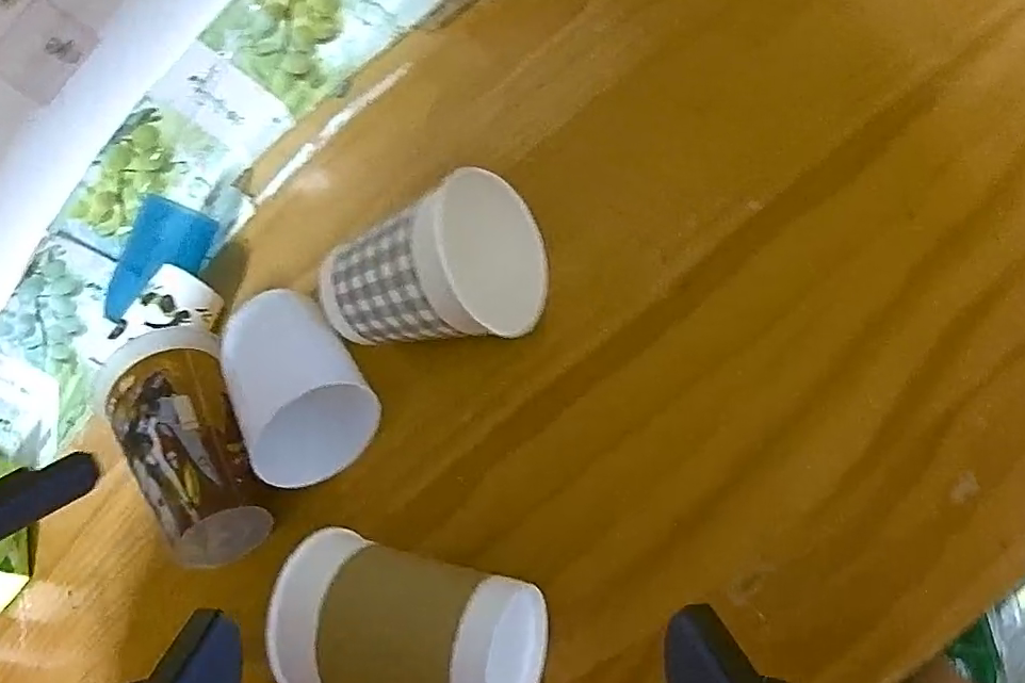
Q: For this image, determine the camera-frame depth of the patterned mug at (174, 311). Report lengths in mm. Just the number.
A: 388
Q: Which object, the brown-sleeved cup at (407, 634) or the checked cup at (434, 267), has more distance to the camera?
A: checked cup
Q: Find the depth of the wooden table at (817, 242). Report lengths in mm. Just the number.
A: 219
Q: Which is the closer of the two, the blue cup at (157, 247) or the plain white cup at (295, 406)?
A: plain white cup
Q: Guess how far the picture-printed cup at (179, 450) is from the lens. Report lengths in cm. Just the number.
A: 30.2
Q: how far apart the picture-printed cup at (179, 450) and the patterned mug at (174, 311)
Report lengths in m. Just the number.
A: 0.130
